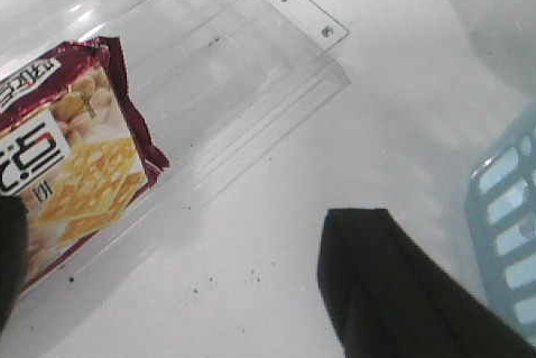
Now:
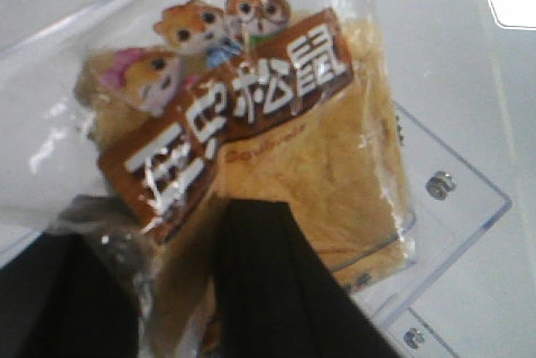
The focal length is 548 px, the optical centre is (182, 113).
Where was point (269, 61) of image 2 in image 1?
out of view
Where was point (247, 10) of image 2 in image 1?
out of view
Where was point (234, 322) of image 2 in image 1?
on the gripper
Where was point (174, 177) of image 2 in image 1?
out of view
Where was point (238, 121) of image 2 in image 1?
out of view
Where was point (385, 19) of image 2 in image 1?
out of view
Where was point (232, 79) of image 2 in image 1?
out of view
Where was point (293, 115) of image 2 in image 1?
out of view
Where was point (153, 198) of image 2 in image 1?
out of view
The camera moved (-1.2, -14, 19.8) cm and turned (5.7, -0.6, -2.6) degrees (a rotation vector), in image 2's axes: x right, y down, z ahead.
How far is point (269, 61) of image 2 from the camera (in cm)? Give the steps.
Match in image 1: out of view, so can't triangulate
Depth ≈ 11.3 cm
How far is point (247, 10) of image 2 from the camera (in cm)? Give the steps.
Match in image 1: out of view, so can't triangulate
Depth ≈ 11.6 cm
